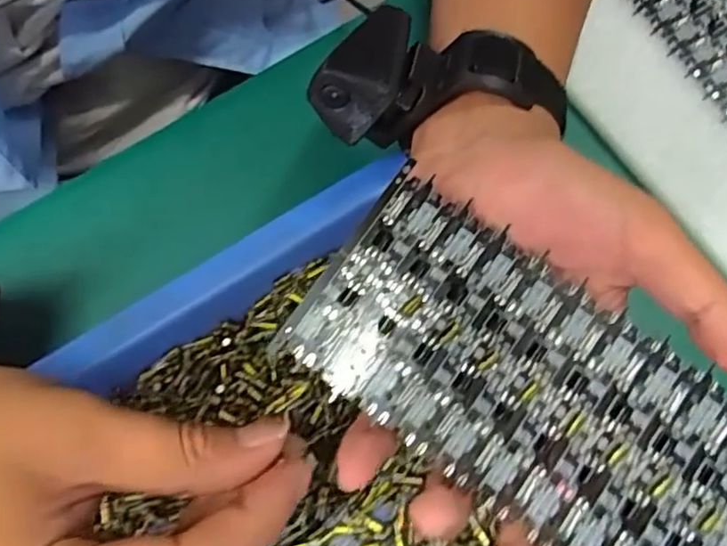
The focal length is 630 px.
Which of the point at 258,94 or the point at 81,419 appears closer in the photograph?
the point at 81,419

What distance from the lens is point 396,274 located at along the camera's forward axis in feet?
0.721

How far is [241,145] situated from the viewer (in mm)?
339

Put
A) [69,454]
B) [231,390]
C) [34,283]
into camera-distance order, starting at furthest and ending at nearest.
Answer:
[34,283] → [231,390] → [69,454]

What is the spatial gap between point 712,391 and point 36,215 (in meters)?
0.315

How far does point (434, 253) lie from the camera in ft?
0.717

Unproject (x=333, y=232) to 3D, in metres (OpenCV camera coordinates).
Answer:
(-0.013, -0.020, 0.289)

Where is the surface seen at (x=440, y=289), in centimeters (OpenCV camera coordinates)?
(2.7, 0.5, 21.7)

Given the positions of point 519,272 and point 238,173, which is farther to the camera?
point 238,173

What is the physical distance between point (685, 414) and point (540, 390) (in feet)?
0.150

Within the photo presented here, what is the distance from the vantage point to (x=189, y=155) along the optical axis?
13.55 inches

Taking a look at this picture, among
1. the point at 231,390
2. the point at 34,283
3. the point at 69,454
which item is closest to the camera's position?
the point at 69,454

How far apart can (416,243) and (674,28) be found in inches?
8.75

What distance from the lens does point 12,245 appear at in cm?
32.8

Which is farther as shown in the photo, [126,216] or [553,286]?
[126,216]

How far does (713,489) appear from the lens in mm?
195

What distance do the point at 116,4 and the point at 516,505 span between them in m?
0.307

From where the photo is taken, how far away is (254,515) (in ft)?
0.637

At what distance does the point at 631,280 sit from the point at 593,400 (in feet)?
0.138

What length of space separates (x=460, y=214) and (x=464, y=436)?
74 mm

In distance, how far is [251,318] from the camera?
298mm

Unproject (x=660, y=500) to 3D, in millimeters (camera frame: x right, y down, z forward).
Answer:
(93, 69, 197)

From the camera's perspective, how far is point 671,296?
0.664 ft
